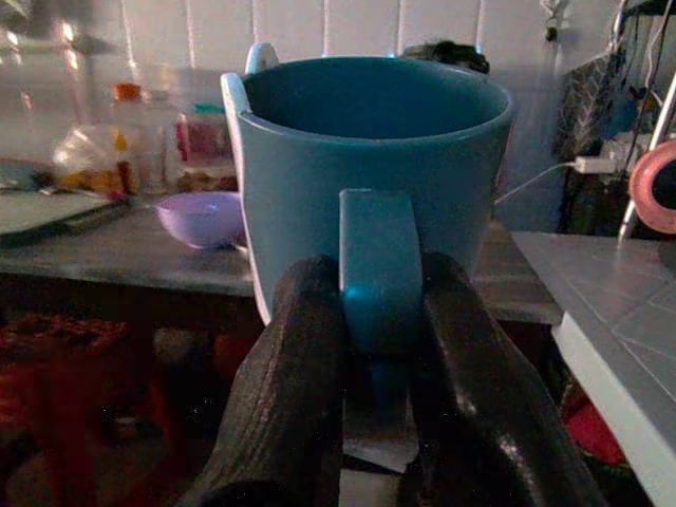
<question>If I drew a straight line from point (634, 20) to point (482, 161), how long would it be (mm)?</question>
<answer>~882 mm</answer>
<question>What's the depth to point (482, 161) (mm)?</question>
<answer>~98 mm</answer>
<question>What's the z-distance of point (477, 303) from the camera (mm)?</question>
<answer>~73 mm</answer>
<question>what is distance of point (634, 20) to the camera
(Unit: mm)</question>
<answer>~739 mm</answer>
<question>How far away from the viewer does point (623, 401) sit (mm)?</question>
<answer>~315 mm</answer>
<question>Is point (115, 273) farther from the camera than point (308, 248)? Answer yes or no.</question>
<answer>yes</answer>
